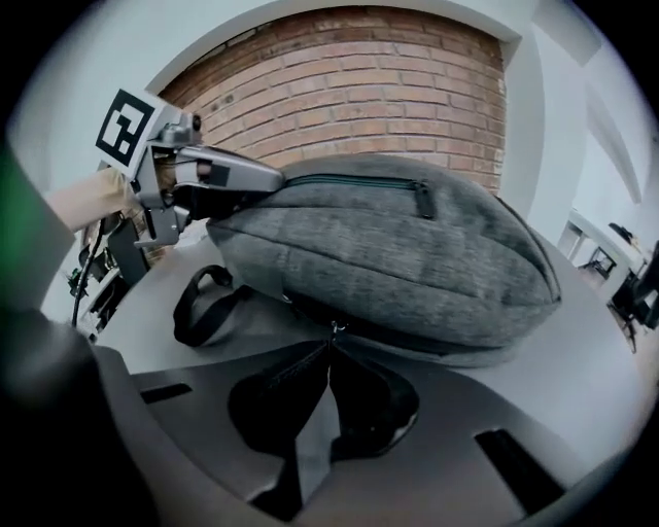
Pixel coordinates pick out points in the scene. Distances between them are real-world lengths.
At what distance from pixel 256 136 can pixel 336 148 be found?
11.36 inches

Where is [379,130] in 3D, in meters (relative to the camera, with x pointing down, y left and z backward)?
(-0.444, -0.161, -0.404)

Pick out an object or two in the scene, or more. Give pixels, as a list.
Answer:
- grey bag (412, 257)
- brick wall (360, 82)

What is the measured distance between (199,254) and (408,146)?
75.4 cm

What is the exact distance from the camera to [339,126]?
0.407 m

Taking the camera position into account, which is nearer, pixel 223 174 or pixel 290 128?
pixel 223 174

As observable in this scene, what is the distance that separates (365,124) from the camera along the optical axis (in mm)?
396

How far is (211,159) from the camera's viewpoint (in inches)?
3.74

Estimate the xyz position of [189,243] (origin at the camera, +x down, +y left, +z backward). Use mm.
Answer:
(-76, 492, -435)

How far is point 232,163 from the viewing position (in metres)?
0.105

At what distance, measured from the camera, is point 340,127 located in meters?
0.410

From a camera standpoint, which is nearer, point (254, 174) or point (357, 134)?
point (254, 174)

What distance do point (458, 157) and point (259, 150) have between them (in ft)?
2.412

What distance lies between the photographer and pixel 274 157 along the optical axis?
0.482 metres

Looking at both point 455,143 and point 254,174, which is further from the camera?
point 455,143

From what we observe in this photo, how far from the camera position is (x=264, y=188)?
0.133 m

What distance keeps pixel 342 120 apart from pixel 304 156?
177mm

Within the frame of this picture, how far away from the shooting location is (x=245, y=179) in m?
0.119
